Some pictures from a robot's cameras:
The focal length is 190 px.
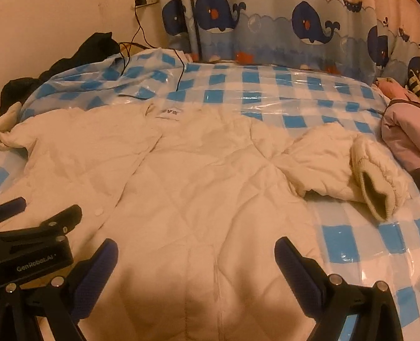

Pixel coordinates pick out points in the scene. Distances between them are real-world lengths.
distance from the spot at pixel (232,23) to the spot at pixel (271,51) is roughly 22.0 cm
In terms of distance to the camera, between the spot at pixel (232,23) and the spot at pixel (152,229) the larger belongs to the spot at pixel (232,23).
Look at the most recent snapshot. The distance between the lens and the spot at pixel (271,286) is 16.3 cm.
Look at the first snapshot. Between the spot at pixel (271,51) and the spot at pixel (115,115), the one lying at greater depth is the spot at pixel (271,51).
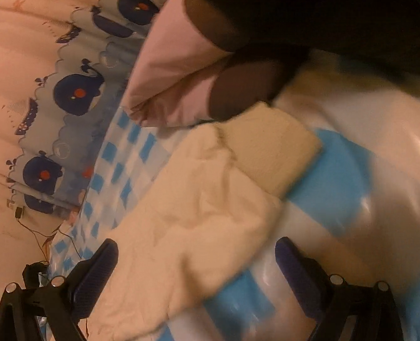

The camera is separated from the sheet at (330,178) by 9.9 cm.
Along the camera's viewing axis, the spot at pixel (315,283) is 6.0 cm out.
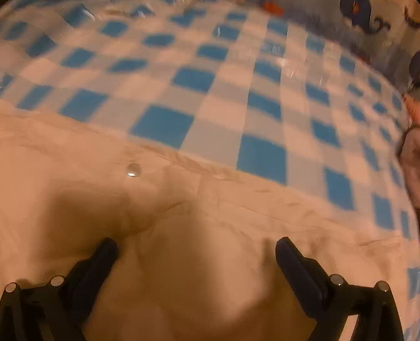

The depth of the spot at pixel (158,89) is 23.8 cm.
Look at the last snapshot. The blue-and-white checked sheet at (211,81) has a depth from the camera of 27.5 cm.
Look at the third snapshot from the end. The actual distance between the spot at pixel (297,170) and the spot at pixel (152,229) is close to 21.1 cm.
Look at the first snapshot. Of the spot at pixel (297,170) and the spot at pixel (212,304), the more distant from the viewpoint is the spot at pixel (297,170).
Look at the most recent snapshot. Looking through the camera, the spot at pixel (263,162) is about 20.4 cm away.
